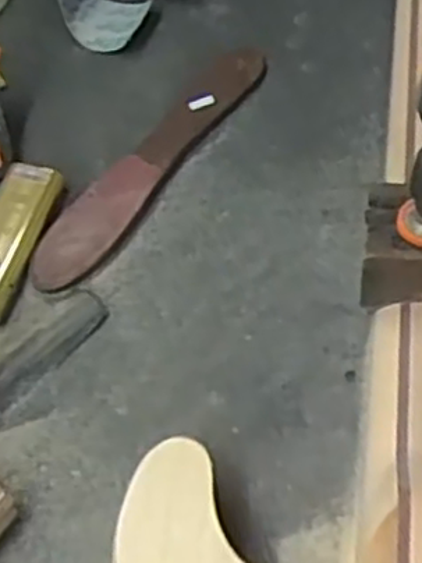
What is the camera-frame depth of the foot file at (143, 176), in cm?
57.7
